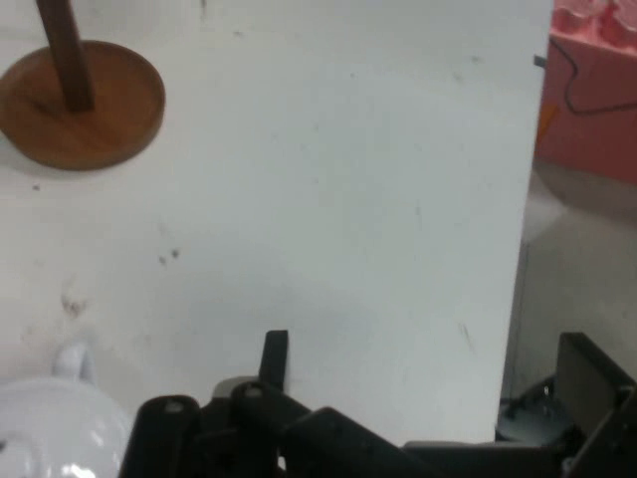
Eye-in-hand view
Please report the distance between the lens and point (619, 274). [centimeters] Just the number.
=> 119.2
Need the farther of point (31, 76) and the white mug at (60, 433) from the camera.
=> point (31, 76)
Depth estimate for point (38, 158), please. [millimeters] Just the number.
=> 520
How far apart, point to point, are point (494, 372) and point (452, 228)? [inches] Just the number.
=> 5.3
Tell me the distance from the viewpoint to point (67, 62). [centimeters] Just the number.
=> 50.9
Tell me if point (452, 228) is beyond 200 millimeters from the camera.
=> Yes.
